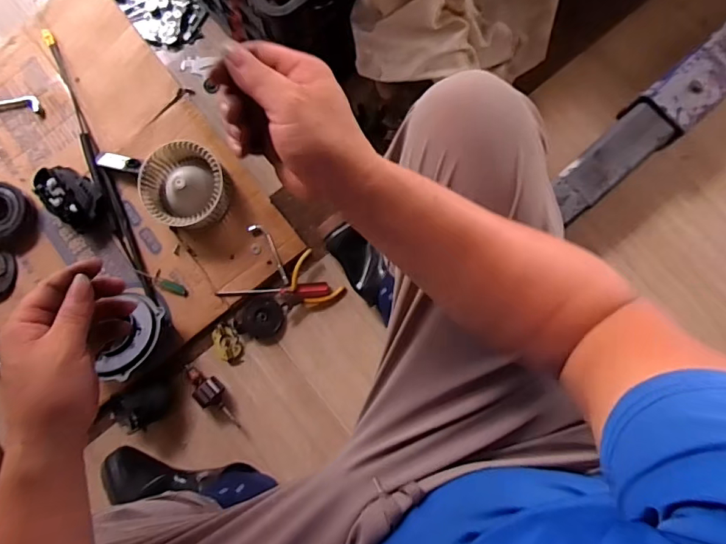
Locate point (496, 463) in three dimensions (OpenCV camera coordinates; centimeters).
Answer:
(11.7, 17.2, 44.5)

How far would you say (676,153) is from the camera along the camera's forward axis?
912 mm

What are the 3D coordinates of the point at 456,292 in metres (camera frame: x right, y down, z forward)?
(0.068, 0.016, 0.364)

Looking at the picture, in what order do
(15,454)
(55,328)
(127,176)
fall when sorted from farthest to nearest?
(127,176)
(55,328)
(15,454)

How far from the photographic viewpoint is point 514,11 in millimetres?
960

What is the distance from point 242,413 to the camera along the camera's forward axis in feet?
2.671

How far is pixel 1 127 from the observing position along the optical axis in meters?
0.900

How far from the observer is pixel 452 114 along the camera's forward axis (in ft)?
1.359

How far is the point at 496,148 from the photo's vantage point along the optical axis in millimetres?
413

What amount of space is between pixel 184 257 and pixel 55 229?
0.853ft

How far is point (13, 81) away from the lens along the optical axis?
91.4 cm

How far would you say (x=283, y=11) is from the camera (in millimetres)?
645

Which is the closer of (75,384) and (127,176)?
(75,384)

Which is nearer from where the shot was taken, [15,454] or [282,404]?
[15,454]

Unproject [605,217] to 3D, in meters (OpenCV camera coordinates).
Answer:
(0.420, -0.095, 0.887)

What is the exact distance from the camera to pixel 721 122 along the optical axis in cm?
92.9

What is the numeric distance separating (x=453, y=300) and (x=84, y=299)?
27.6cm

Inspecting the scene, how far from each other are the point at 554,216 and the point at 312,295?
0.484 m

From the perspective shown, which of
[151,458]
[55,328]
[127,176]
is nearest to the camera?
[55,328]

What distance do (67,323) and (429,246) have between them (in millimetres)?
266

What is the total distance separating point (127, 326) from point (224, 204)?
266 millimetres

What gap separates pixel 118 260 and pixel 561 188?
0.756m

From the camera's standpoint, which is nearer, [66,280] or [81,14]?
[66,280]
